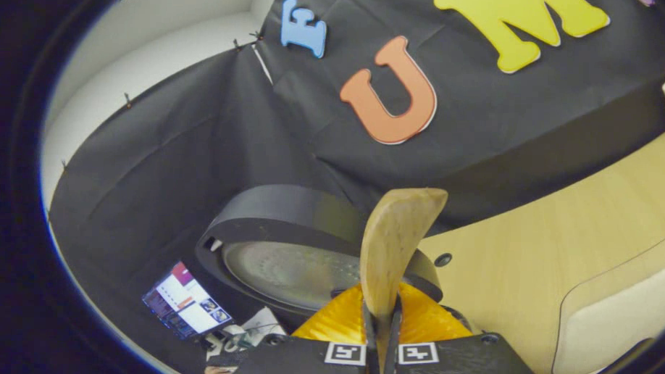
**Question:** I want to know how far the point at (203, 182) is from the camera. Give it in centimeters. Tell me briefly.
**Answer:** About 91.0cm.

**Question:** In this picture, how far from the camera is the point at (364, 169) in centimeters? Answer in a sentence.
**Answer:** It's roughly 86.0cm from the lens.

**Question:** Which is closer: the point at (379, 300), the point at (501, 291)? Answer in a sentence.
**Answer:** That would be the point at (379, 300).

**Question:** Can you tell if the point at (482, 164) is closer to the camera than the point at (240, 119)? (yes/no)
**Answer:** Yes

